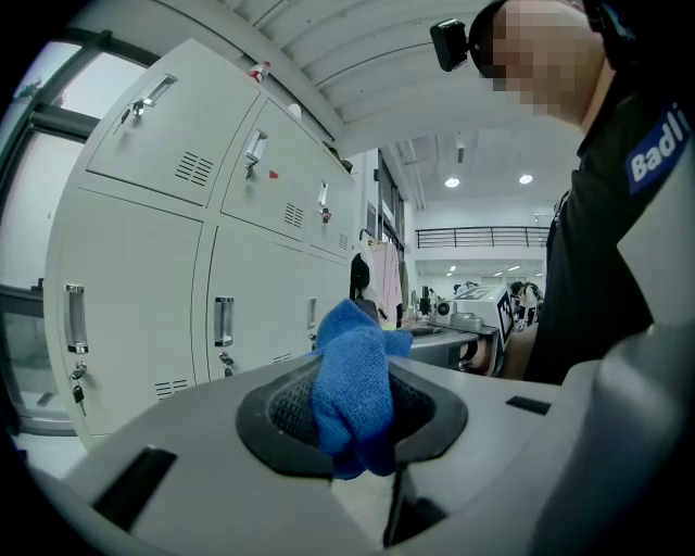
Of the spot at (350, 150) and the cloth located at (350, 396), the shallower in depth is the cloth located at (350, 396).
Depth-wise, of the spot at (282, 291) and the spot at (425, 264), the nearer is the spot at (282, 291).
The camera sees the spot at (386, 126) at a depth of one hundred seventeen centimetres.
From the lens, the spot at (470, 147) is about two hundred seventy-seven centimetres away.
In the comparison between the spot at (422, 168) and the spot at (363, 220), the closer to the camera is the spot at (363, 220).
The actual distance between the spot at (422, 168) and the cloth located at (350, 396) is close to five hundred fifty-two centimetres.
